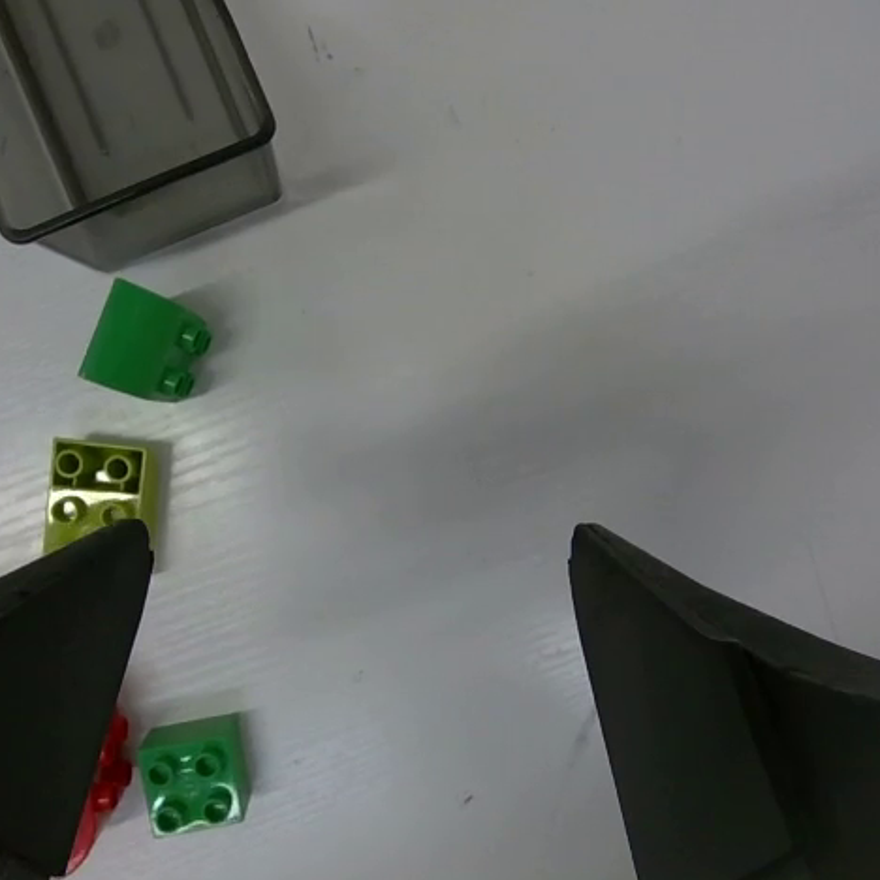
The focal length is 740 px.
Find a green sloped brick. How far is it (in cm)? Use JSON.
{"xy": [143, 345], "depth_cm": 22.2}
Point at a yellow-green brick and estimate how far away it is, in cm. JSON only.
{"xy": [102, 486], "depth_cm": 24.6}
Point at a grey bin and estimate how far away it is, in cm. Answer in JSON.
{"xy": [115, 111], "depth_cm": 25.7}
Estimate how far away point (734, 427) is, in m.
0.271
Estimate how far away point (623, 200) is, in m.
0.266
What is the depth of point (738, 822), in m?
0.078
